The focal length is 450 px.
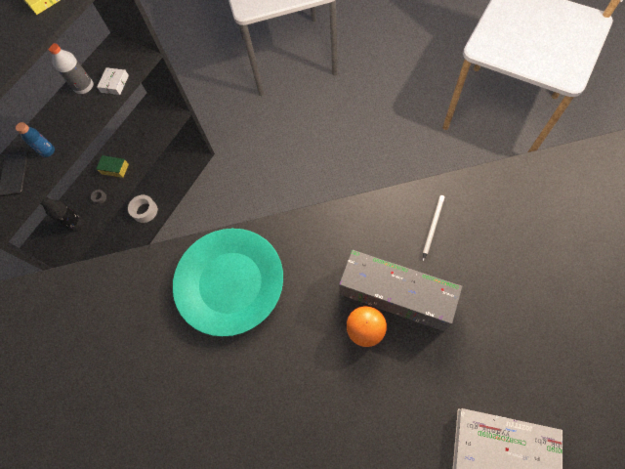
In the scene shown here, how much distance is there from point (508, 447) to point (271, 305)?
1.521 feet

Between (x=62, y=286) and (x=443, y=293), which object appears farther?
(x=62, y=286)

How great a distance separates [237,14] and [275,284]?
1.388 metres

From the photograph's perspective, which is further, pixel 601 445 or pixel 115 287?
pixel 115 287

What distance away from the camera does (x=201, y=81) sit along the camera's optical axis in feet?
7.545

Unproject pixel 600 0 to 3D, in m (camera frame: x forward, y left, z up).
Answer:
(2.322, -1.472, 1.197)

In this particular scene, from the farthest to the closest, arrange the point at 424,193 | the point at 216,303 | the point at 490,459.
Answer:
the point at 424,193 → the point at 216,303 → the point at 490,459

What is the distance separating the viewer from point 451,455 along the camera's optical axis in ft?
2.492

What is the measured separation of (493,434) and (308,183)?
144.0cm

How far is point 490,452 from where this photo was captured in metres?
0.733

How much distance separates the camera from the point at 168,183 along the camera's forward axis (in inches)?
81.21

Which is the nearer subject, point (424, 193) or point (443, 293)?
point (443, 293)

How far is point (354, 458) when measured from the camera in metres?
0.768

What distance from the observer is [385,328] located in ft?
2.630

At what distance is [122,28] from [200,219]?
80.0cm

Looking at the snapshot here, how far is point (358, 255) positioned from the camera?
32.79 inches

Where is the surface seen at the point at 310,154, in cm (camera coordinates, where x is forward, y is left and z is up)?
(208.9, 1.1, 36.6)

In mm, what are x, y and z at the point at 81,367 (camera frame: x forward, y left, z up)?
(859, 437, -252)

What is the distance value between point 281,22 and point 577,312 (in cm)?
212.9

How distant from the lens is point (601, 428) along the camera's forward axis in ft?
2.492

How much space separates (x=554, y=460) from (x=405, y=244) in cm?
43.5

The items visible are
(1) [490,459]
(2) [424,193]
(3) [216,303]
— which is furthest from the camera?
(2) [424,193]

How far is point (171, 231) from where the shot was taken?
78.28 inches
